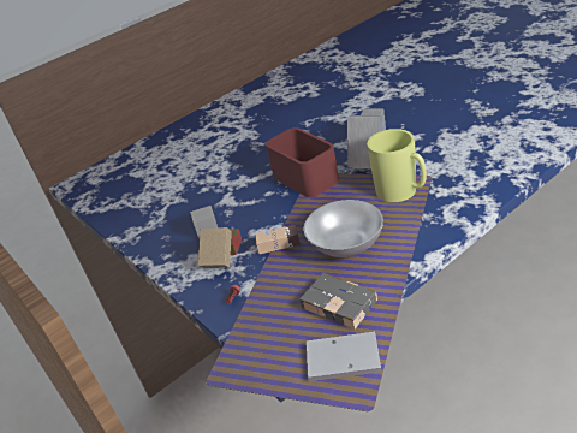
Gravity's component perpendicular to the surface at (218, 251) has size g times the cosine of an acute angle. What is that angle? ~37°
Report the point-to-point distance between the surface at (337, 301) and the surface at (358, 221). ~21.7 cm
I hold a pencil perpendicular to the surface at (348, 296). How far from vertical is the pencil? ~0°
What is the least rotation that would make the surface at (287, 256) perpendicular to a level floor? ~90°
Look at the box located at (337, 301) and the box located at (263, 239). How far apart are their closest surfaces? ~11.8 cm
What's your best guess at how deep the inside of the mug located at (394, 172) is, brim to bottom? ~10.7 cm
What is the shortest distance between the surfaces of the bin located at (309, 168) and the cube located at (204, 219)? ~17.4 cm
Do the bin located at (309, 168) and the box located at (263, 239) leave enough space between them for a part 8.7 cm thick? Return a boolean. true
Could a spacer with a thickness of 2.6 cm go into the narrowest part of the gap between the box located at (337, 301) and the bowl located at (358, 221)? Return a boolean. true
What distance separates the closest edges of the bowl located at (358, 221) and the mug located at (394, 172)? ~6.8 cm
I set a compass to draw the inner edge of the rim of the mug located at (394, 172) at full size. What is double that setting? ~7.9 cm
